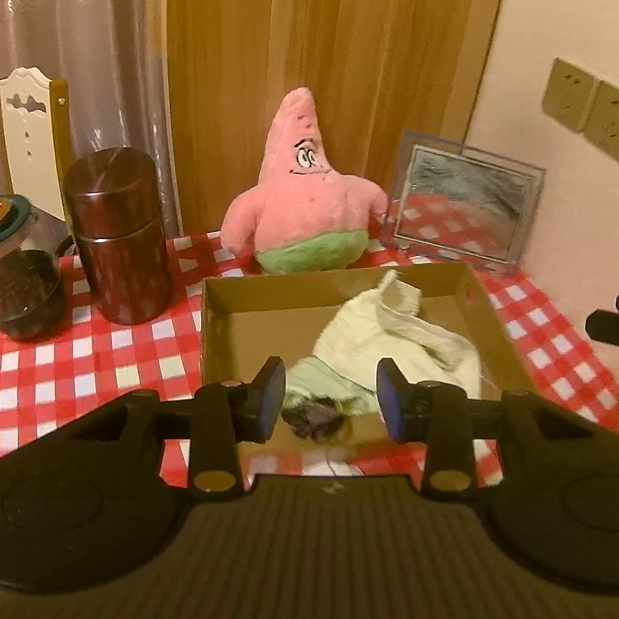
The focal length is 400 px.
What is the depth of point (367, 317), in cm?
47.3
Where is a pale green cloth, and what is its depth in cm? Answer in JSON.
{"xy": [317, 380], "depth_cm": 38.8}
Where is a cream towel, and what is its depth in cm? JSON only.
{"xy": [397, 332], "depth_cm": 40.5}
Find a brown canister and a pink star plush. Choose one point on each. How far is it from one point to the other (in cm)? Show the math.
Brown canister: pixel (120, 246), depth ≈ 38.7 cm
Pink star plush: pixel (305, 208), depth ≈ 47.1 cm
Gap in the image plane ≈ 20.0 cm
Depth gap = 47.1 − 38.7 = 8.4 cm
Straight-line distance = √(gap in the image plane² + depth gap²) = √(20.0² + 8.4²) = 21.7 cm
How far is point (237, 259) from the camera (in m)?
0.562
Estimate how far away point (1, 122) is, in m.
0.818
